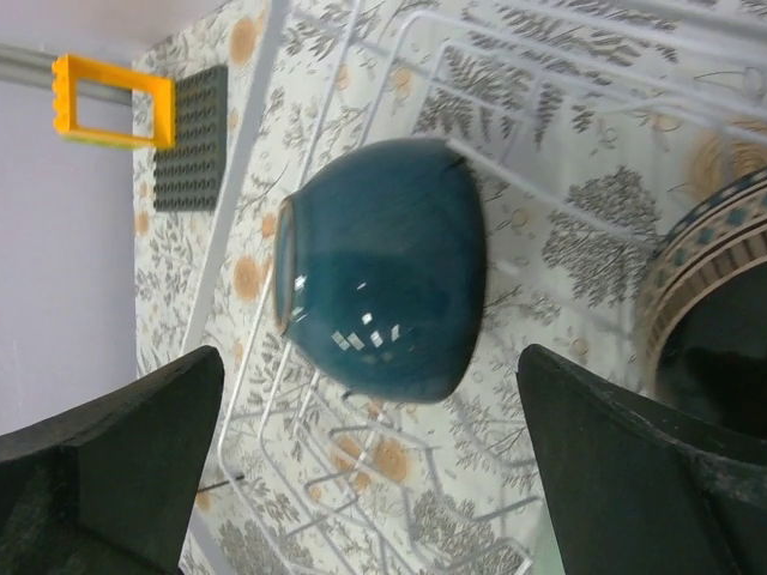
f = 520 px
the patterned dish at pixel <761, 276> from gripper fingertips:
9.8 centimetres
